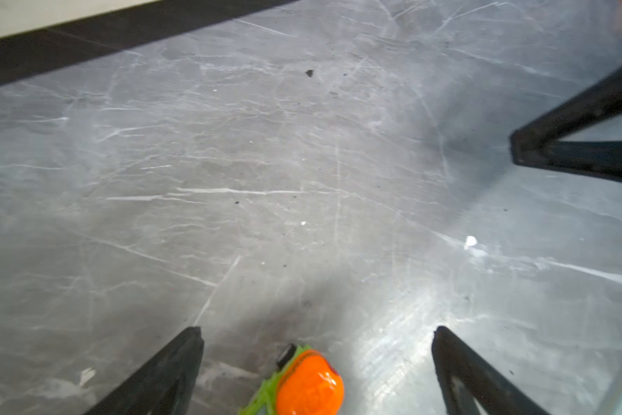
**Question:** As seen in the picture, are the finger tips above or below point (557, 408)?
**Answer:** above

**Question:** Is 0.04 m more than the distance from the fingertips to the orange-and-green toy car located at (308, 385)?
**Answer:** yes

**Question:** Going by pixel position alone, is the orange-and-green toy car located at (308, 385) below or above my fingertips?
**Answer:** below

